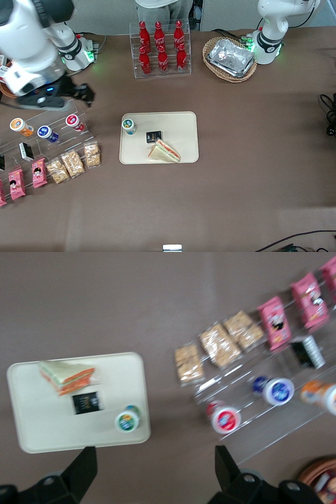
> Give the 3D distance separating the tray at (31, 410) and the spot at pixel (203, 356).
52.2 cm
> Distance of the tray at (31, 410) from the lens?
58.4 cm
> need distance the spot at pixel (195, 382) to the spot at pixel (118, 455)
32.0 cm
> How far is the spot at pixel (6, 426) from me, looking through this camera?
58.8 cm
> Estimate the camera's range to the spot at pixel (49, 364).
53.3 cm
